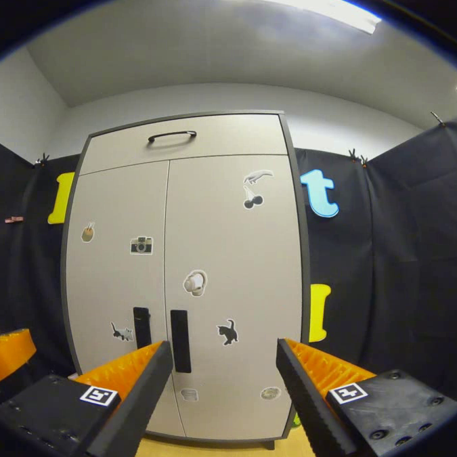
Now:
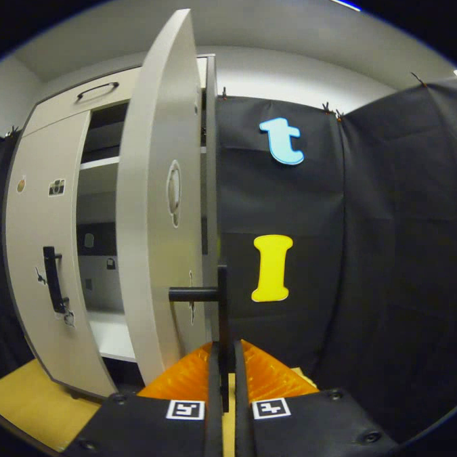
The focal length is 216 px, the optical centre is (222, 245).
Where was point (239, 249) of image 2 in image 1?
hidden
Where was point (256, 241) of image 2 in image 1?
hidden
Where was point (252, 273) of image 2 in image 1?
hidden
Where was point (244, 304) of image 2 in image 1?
hidden
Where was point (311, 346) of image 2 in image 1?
hidden
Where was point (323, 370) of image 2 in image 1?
hidden
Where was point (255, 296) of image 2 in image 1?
hidden
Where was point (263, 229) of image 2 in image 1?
hidden
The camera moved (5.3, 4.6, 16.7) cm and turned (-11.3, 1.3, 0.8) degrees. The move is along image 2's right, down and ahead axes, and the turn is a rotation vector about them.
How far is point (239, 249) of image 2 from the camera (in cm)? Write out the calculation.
Same point in image 1: hidden, so can't triangulate
Estimated depth ≈ 84.7 cm
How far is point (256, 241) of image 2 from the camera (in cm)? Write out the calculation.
Same point in image 1: hidden, so can't triangulate
Estimated depth ≈ 85.4 cm
